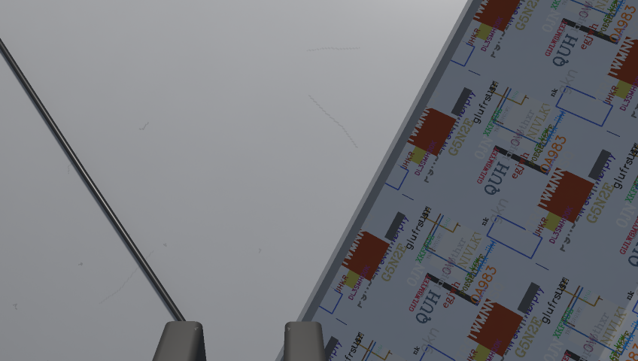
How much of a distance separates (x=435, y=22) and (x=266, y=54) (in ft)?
0.298

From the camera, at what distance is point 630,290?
89.0cm

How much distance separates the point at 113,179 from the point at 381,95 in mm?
157

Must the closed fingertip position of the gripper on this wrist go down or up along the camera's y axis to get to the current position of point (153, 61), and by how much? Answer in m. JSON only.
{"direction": "up", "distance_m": 0.098}

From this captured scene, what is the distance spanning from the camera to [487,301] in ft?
3.070

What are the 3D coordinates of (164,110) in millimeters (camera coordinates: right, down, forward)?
(-87, -39, 330)

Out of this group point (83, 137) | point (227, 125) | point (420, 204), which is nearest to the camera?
point (227, 125)

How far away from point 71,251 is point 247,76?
0.141m

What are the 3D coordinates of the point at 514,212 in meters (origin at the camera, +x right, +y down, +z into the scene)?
(0.313, 0.051, 0.944)

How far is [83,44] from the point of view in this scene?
1.143 ft

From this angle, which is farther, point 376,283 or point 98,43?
point 376,283

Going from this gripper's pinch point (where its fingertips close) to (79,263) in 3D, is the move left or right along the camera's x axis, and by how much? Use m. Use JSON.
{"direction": "left", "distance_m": 0.121}

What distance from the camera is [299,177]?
0.306 metres

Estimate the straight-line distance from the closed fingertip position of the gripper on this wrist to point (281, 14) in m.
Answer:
0.248

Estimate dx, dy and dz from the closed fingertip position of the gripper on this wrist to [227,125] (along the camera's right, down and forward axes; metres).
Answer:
(-0.037, -0.059, 0.216)

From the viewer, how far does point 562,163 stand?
93.6 centimetres

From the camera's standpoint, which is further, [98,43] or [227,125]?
[98,43]

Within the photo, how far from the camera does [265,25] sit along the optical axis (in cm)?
32.2

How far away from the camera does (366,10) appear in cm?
30.9

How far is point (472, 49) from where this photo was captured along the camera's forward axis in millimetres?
994

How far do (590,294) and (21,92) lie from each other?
84.1 centimetres

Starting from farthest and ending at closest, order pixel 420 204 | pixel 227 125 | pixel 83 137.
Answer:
pixel 420 204 > pixel 83 137 > pixel 227 125

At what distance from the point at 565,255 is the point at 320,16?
74.3cm

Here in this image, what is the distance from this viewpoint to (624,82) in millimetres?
930

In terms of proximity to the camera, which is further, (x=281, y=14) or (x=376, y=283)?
(x=376, y=283)

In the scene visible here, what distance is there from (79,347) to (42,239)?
66 millimetres

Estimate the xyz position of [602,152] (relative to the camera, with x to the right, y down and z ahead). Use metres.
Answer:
(0.445, -0.044, 0.924)
